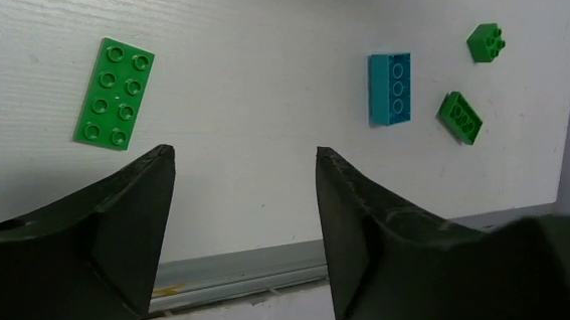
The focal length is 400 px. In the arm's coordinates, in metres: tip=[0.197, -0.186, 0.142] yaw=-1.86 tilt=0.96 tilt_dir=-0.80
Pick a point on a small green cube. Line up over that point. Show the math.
Small green cube: pixel (485, 43)
Spot straight below the gripper: (136, 121)
Gap right in the picture ≈ 0.369 m
Gap up in the picture ≈ 0.063 m
Picture right, in the arm's axes = (cos(yaw), sin(yaw)) = (cos(-1.86), sin(-1.86)) = (-0.285, -0.958)
Picture up, in the arm's axes = (-sin(yaw), cos(yaw)) = (0.958, -0.285)
Move = gap right * picture right + gap up * picture up = 0.369 * (-0.285, -0.958) + 0.063 * (0.958, -0.285) = (-0.045, -0.371) m
Target = tip + move = (0.197, -0.186) + (-0.045, -0.371) = (0.152, -0.557) m
Length of the move = sqrt((-0.045)^2 + (-0.371)^2) = 0.374 m
Lined up already (within 0.02 m)? 0.374 >= 0.02, so no
